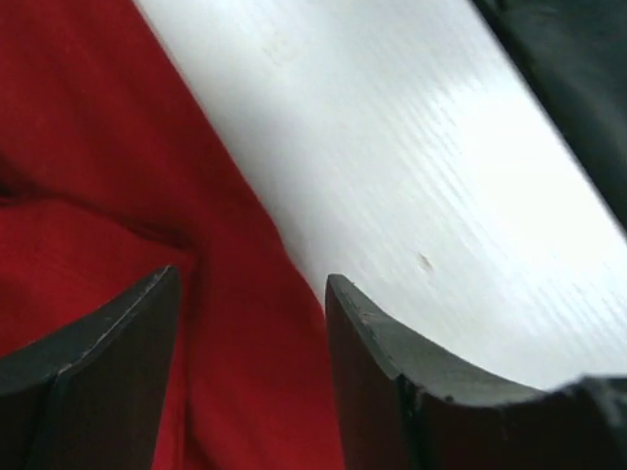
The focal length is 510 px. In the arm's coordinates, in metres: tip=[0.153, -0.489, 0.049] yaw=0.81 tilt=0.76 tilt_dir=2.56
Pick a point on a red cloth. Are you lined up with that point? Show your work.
Red cloth: pixel (30, 77)
Where the gripper would land if lowered vertically: (265, 266)
Gap right in the image ≈ -0.081 m
Gap up in the image ≈ 0.064 m
Image right, in the arm's axes = (cos(yaw), sin(yaw)) = (cos(0.81), sin(0.81)) = (0.689, 0.724)
Image up, in the arm's axes = (-sin(yaw), cos(yaw)) = (-0.724, 0.689)
Move = gap right · image right + gap up · image up = -0.081 · (0.689, 0.724) + 0.064 · (-0.724, 0.689) = (-0.102, -0.015) m
Target = tip + move = (0.153, -0.489) + (-0.102, -0.015) = (0.051, -0.504) m
Length of the move = √((-0.102)² + (-0.015)²) = 0.103 m
Lined up (within 0.02 m)? 0.103 ≥ 0.02, so no
